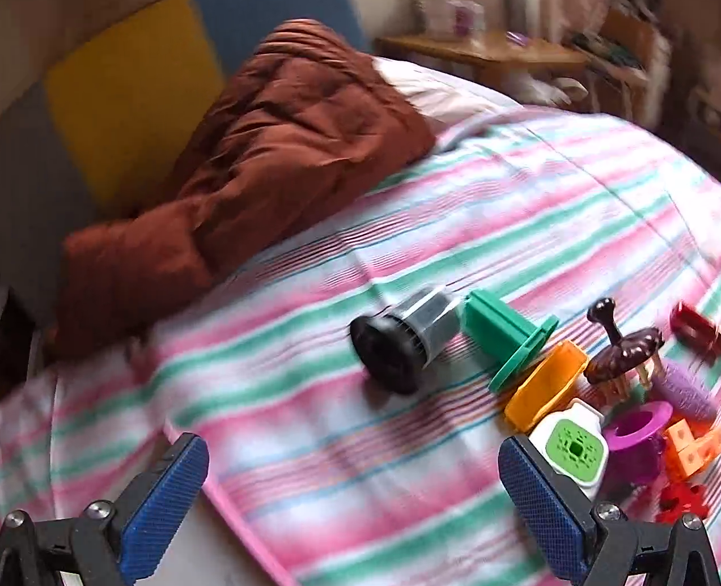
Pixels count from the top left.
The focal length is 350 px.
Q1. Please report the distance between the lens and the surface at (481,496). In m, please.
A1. 0.171 metres.

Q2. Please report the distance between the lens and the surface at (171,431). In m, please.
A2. 0.188 metres.

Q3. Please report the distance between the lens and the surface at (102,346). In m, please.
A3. 0.287 metres.

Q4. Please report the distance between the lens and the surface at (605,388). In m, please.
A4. 0.184 metres.

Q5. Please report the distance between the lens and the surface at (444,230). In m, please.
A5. 0.315 metres.

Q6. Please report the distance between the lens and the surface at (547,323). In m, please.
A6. 0.204 metres.

